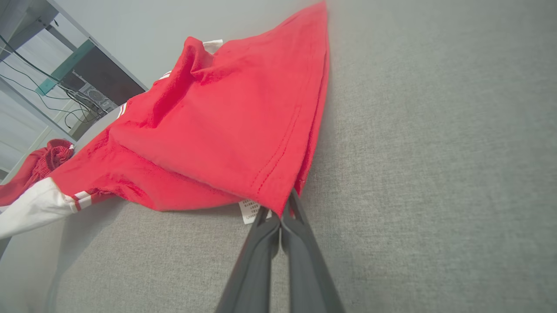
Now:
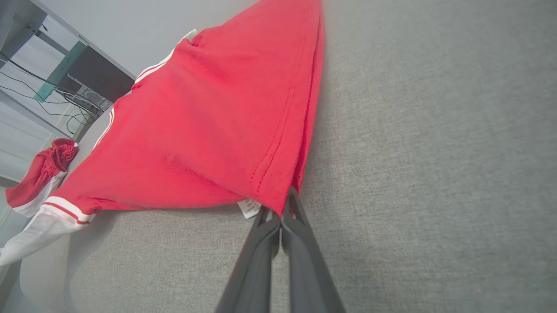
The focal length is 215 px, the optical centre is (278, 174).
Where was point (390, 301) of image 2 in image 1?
out of view
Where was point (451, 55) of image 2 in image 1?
[456, 120]
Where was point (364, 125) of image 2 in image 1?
[367, 180]
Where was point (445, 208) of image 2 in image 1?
[443, 282]
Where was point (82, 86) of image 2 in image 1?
[85, 83]
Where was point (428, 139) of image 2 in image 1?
[430, 205]
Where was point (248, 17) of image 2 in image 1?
[259, 46]
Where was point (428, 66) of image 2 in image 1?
[433, 128]
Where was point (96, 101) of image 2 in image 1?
[98, 99]
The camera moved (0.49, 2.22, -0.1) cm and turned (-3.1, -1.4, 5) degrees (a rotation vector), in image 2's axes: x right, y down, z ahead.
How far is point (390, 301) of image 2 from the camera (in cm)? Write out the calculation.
Match in image 1: out of view, so can't triangulate
Depth by eye: about 9.8 cm
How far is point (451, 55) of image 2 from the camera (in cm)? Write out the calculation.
Match in image 1: (456, 120)
Lens distortion: too large to triangulate
Depth by eye: about 12.5 cm
